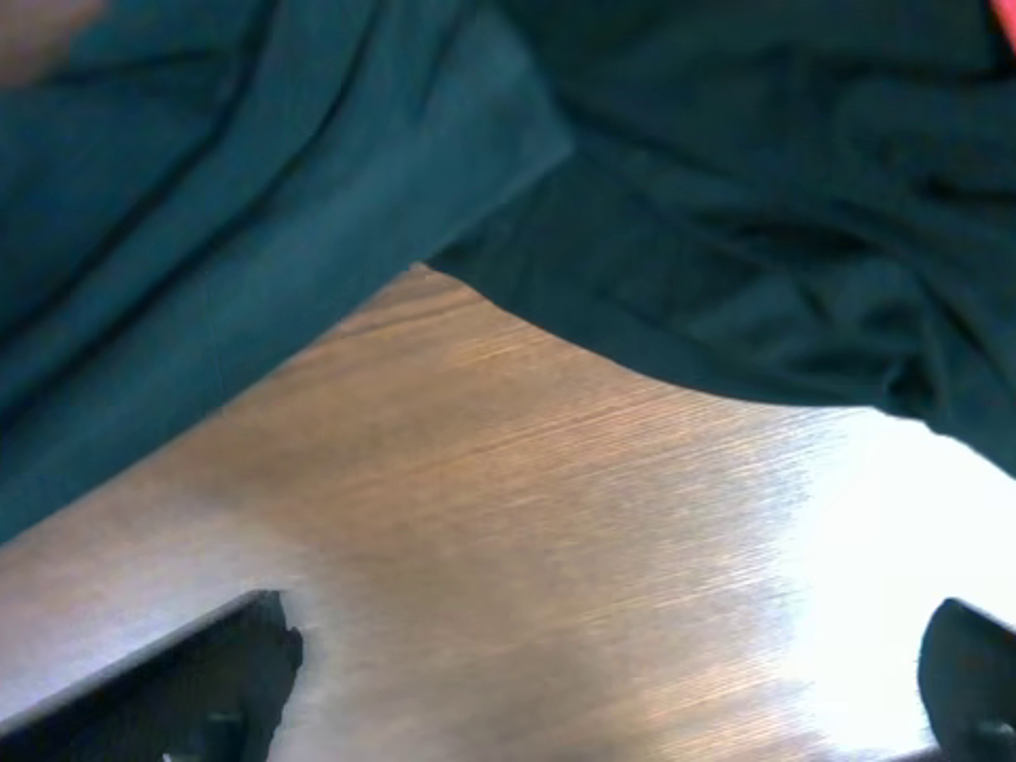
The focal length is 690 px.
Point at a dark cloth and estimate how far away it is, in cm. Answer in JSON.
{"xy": [191, 193], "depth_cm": 32.5}
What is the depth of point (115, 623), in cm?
36.6
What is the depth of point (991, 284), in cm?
32.0
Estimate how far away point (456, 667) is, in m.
0.369
